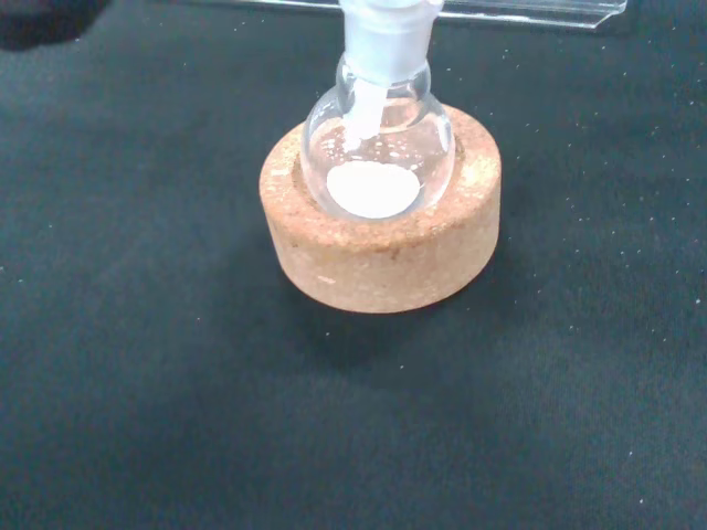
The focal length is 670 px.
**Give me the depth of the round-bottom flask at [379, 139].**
Roughly 20.6 cm from the viewpoint.

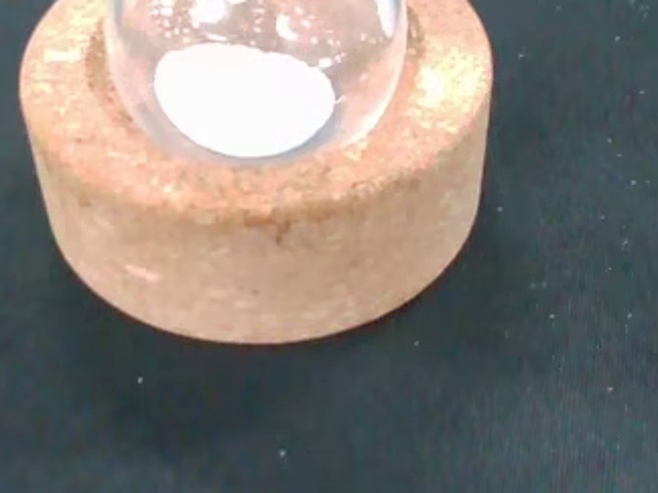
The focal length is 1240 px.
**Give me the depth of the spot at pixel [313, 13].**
Roughly 19.5 cm from the viewpoint.

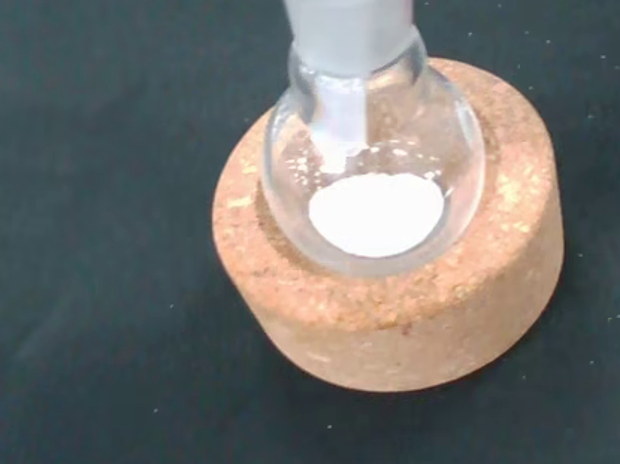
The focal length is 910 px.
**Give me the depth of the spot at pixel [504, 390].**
Roughly 19.8 cm from the viewpoint.

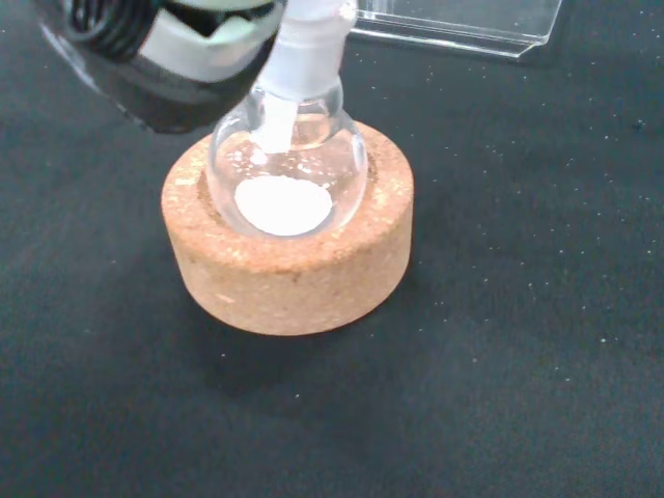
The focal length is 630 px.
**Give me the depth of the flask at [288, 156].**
Roughly 18.5 cm from the viewpoint.

